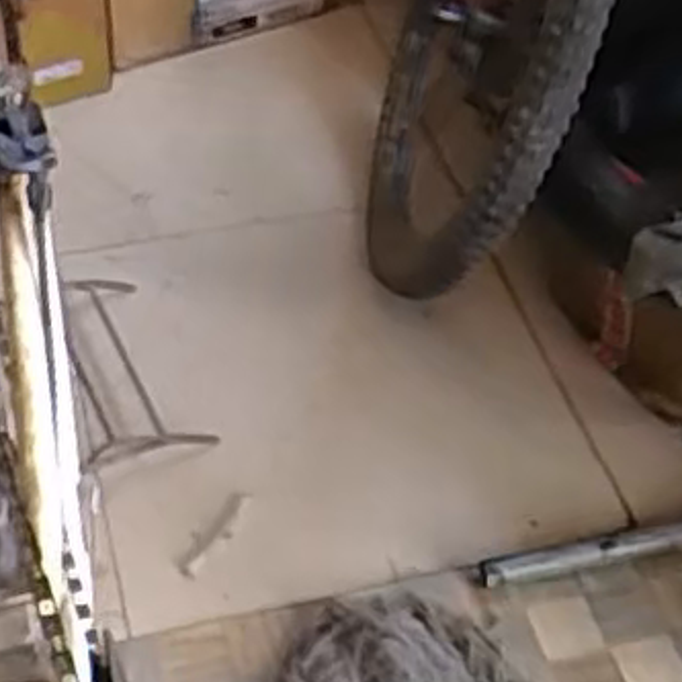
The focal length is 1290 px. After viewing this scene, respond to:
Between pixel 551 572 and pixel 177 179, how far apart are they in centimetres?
79.2

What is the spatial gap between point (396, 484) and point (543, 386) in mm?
243

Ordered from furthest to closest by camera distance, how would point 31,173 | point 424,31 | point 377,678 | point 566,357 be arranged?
point 424,31 > point 566,357 > point 377,678 > point 31,173

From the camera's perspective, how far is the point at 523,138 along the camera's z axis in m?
1.28

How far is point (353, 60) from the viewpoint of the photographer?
204.6 cm

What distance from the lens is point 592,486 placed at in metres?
1.53

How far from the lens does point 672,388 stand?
61.60 inches

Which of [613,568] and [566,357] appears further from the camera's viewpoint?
[566,357]

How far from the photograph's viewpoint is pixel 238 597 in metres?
1.44

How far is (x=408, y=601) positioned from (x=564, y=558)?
0.18 meters

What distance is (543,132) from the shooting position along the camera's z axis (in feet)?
4.21

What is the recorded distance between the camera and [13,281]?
604 mm

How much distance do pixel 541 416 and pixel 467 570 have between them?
0.25 meters

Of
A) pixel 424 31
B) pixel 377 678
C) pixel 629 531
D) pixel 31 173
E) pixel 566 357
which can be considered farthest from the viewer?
pixel 424 31

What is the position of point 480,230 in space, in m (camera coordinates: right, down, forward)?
(0.146, -0.116, 1.366)

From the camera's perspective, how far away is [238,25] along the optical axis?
78.45 inches

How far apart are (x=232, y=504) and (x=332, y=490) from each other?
11.8cm

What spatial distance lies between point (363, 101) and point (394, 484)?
2.322 feet

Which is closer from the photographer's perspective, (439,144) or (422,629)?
(422,629)

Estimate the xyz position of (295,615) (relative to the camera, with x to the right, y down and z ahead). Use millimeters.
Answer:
(-48, 291, 1385)

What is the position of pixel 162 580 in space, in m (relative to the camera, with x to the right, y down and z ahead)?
(-0.196, 0.263, 1.426)

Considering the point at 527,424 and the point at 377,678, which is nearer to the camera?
the point at 377,678

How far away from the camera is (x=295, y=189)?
1876 millimetres
